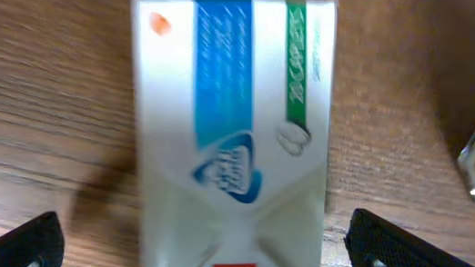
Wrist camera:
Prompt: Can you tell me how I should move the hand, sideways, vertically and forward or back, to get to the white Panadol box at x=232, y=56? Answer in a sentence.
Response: I can touch the white Panadol box at x=232, y=56 with my fingertips by moving 0.3 in right, 2.2 in up and 0.1 in forward.

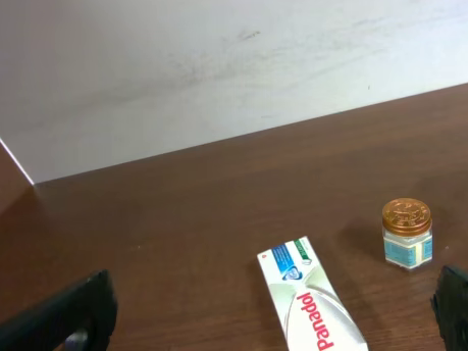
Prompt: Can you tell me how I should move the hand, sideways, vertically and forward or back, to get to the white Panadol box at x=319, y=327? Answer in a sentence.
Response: I can touch the white Panadol box at x=319, y=327 with my fingertips by moving 1.2 in right, 5.2 in down and 3.5 in forward.

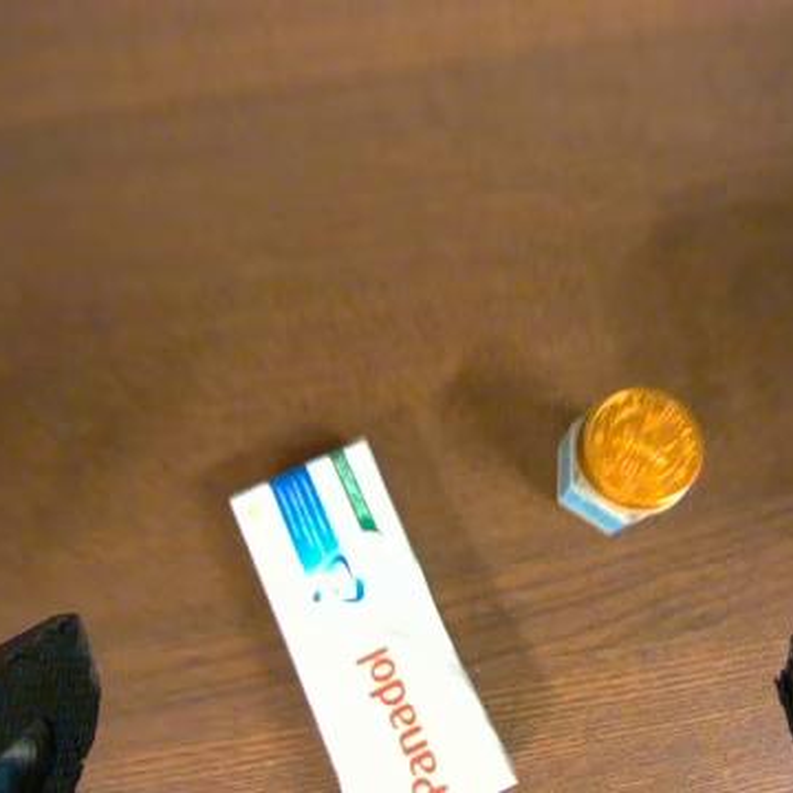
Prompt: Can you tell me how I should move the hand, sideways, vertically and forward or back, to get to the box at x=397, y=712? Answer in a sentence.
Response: I can touch the box at x=397, y=712 with my fingertips by moving 0.6 in left, 4.5 in down and 3.4 in forward.

